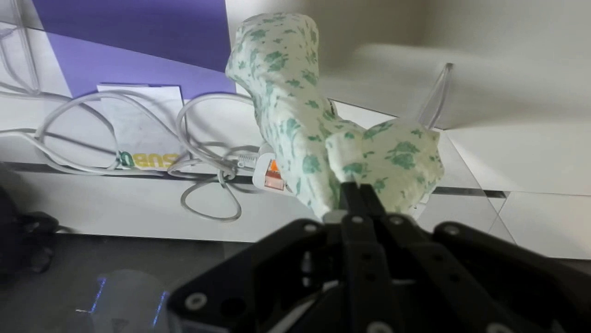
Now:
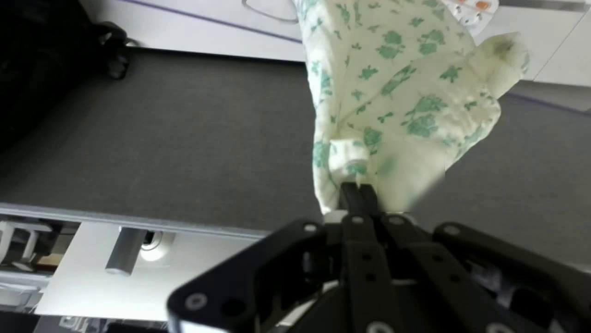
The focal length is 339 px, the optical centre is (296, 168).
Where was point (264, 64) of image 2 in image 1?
[208, 245]
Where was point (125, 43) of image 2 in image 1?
[56, 231]
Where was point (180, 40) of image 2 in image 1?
[117, 226]
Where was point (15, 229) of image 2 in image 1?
out of view
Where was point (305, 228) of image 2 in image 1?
on the gripper
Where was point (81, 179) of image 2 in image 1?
out of view
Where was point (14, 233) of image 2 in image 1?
out of view
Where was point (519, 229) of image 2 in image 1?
out of view
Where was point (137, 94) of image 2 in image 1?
[56, 292]
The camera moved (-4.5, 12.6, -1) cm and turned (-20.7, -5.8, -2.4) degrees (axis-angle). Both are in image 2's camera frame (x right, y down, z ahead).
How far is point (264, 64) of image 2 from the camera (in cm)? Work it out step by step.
Same point in image 1: (208, 245)
Lens distortion: small
With the camera's turn undone = (208, 245) rotated by (20.7, 5.8, 2.4) degrees = (245, 118)
Parallax in y = 118 − 64 = 54 px
Pixels from centre = 118 − 168 = -50 px
Depth = (focal length × move down − pixels from centre × move ahead) ÷ parallax = (339 × 12.6 − (-50) × (-1)) ÷ 54 = (4271.4 − 50) ÷ 54 = 4221.4 ÷ 54 = 78.2 cm
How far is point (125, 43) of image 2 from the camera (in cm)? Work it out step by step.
Same point in image 1: (56, 231)
Lens distortion: small
With the camera's turn undone = (56, 231) rotated by (20.7, 5.8, 2.4) degrees = (104, 98)
Parallax in y = 98 − 43 = 55 px
Pixels from centre = 98 − 168 = -70 px
Depth = (focal length × move down − pixels from centre × move ahead) ÷ parallax = (339 × 12.6 − (-70) × (-1)) ÷ 55 = (4271.4 − 70) ÷ 55 = 4201.4 ÷ 55 = 76.4 cm
